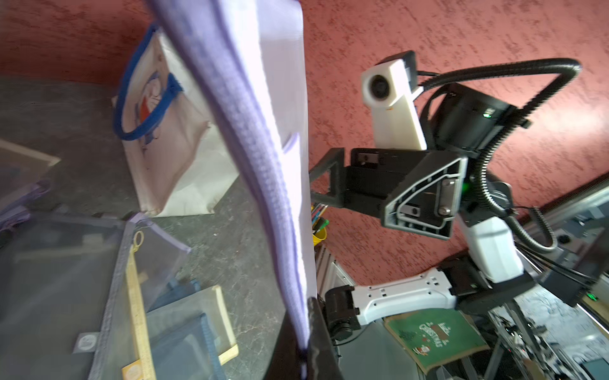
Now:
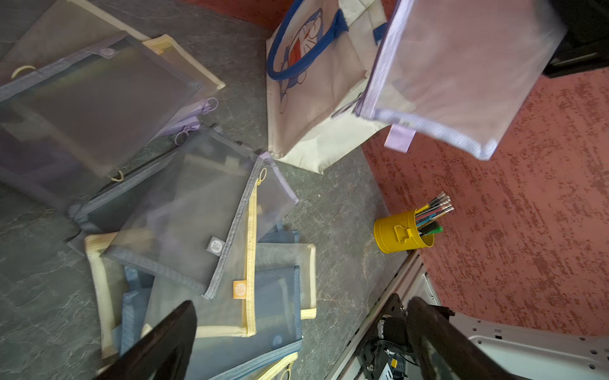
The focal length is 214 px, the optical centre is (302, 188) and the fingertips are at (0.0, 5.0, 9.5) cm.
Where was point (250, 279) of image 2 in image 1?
[145, 355]
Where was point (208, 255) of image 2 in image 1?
[78, 356]
